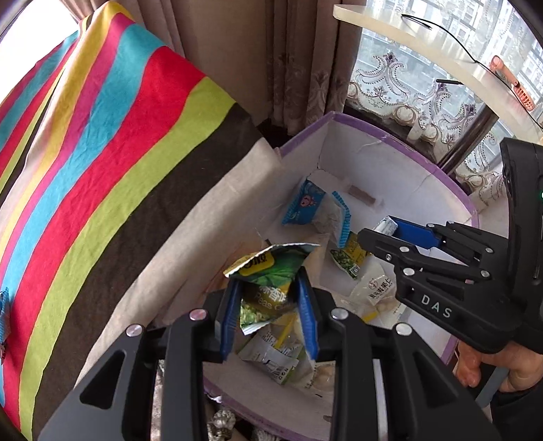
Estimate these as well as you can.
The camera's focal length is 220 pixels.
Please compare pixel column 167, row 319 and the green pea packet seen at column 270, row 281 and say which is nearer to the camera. green pea packet seen at column 270, row 281
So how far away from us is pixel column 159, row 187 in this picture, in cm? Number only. 16.0
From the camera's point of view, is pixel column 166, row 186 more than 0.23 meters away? No
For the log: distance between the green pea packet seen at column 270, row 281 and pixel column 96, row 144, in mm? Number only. 253
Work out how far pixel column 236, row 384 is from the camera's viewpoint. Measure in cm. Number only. 15.0
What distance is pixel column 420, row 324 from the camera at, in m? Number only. 0.201
